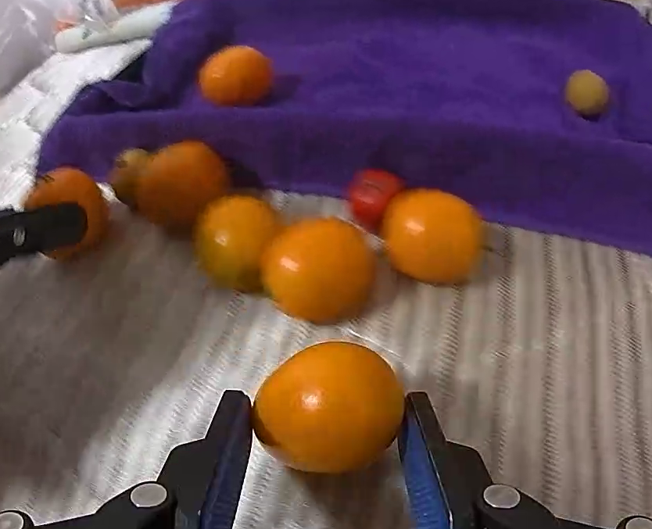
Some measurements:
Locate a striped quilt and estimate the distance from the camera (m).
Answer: 628,416, 0.12 metres
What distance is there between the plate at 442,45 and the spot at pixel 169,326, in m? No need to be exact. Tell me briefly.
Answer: There isn't a plate in this view.
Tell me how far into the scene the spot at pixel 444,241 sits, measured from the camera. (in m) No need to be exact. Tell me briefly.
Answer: That's 0.15 metres.
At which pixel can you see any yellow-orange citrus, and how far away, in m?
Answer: 327,405, 0.11 metres
